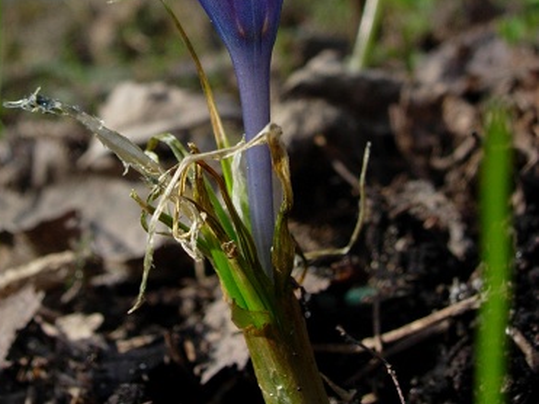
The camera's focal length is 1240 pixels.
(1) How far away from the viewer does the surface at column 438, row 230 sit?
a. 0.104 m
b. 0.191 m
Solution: b.
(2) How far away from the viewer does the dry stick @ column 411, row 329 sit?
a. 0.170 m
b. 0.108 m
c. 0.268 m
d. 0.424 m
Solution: a.
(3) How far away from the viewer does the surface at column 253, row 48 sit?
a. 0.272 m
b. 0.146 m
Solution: b.
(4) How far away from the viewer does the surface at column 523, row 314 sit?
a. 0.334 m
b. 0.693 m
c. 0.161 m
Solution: c.
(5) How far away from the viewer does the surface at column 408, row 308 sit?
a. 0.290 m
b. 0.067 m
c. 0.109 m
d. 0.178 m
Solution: d.
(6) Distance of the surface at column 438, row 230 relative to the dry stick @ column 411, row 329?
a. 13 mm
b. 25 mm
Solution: b.
